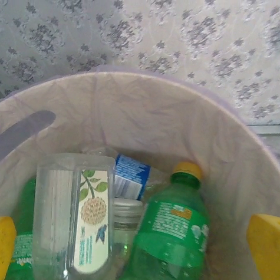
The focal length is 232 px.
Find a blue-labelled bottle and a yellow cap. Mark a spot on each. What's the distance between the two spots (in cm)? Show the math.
Blue-labelled bottle: at (131, 175), depth: about 24.9 cm
Yellow cap: at (187, 169), depth: about 24.2 cm
Difference across the image: about 6.0 cm
Depth difference = 24.9 - 24.2 = 0.7 cm
Straight-line distance = sqrt(difference across the image^2 + depth difference^2) = sqrt(6.0^2 + 0.7^2) = 6.0 cm
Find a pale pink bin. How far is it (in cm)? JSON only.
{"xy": [141, 112], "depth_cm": 23.7}
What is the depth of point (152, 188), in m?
0.255
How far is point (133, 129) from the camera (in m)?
0.267
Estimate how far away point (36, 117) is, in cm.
21.9
